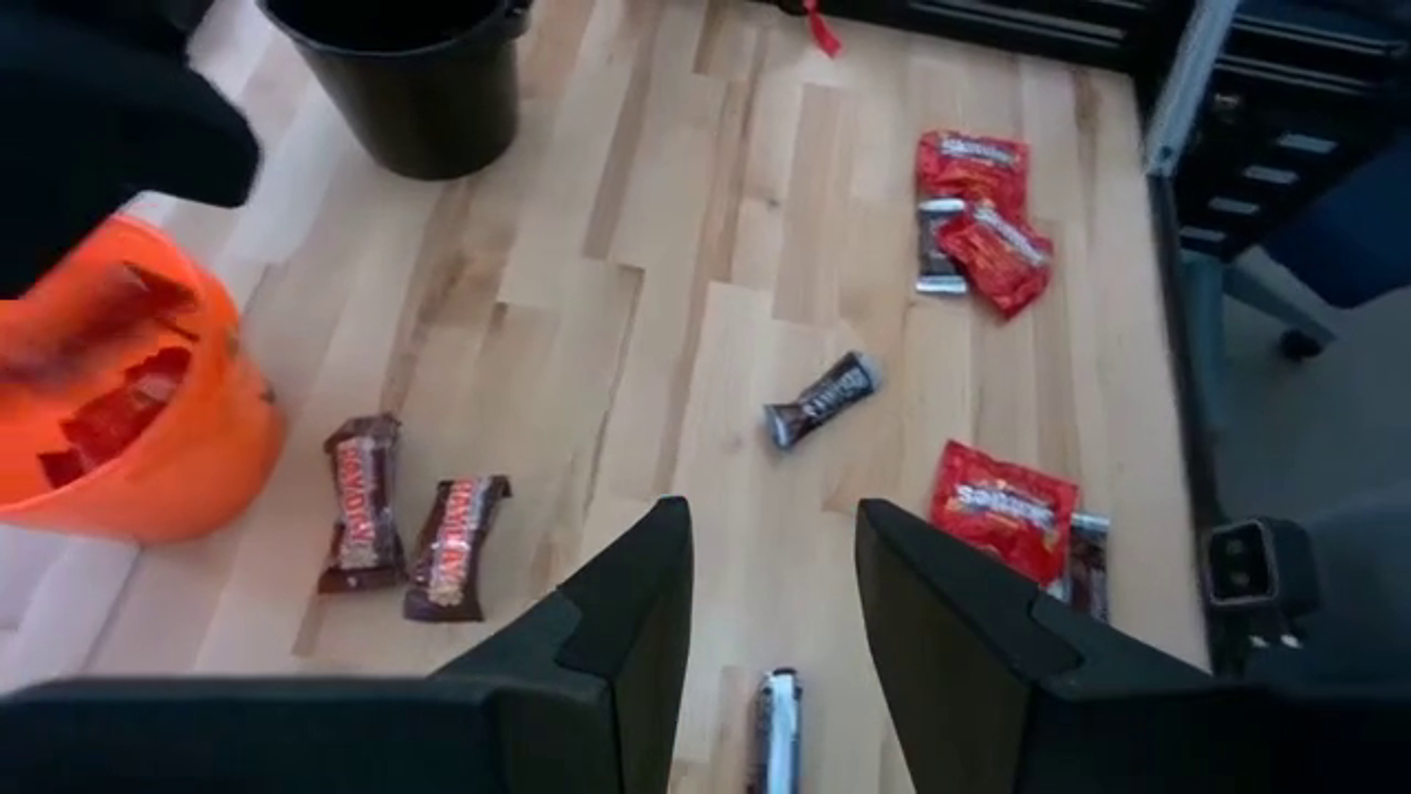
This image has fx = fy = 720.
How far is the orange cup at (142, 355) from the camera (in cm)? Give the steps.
True span ≈ 15.1 cm
Endpoints: (142, 223), (142, 541)
Apparent span = 541 - 223 = 318 px
Distance from the camera = focal length * true span / apparent span = 720 * 15.1 / 318 = 34.2 cm
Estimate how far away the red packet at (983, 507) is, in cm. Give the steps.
True span ≈ 7.9 cm
Endpoints: (936, 491), (1067, 538)
Apparent span = sqrt((1067 - 936)^2 + (538 - 491)^2) = 139 px
Distance from the camera = focal length * true span / apparent span = 720 * 7.9 / 139 = 40.9 cm
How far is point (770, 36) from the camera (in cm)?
57.5
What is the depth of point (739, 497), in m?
0.415
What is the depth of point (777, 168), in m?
0.518
